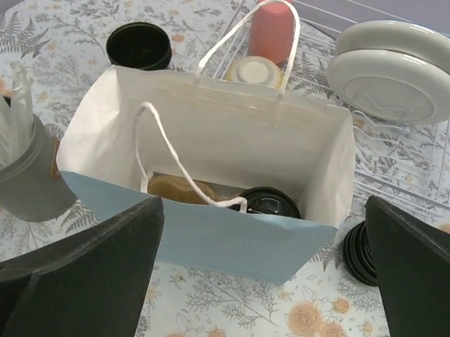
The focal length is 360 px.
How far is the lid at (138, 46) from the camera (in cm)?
50.6
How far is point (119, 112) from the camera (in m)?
0.327
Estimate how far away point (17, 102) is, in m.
0.374
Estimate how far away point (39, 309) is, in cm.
6.9
